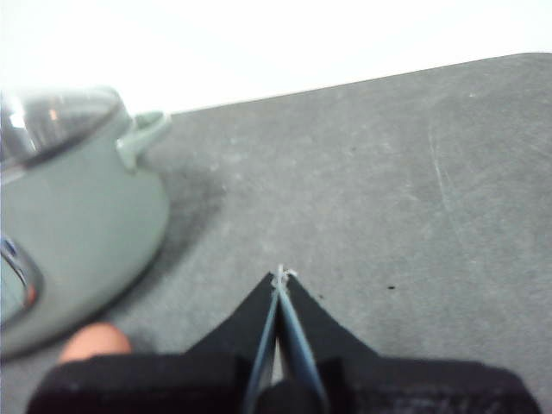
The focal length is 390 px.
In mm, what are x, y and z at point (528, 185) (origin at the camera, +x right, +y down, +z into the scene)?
(224, -19, 357)

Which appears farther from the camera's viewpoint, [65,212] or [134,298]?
[134,298]

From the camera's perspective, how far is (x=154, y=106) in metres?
0.749

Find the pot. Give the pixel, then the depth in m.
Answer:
(78,216), 0.273 m

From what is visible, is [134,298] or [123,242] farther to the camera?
[134,298]

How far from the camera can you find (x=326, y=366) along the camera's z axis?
0.069 metres

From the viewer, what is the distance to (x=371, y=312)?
27.0cm

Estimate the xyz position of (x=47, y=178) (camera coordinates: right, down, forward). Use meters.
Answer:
(-0.153, -0.018, 0.254)

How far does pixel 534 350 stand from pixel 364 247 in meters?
0.137

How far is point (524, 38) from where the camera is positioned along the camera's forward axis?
658mm

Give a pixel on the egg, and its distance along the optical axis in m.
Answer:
(96,342), 0.247 m

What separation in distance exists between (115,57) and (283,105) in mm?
317

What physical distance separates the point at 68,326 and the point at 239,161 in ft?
0.953

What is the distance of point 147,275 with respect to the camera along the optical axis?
351 mm

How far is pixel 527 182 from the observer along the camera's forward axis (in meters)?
0.361

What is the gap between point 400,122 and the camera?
52.7 centimetres

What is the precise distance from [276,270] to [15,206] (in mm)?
187

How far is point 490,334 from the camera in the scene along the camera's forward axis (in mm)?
239

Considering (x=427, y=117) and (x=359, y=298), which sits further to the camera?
(x=427, y=117)
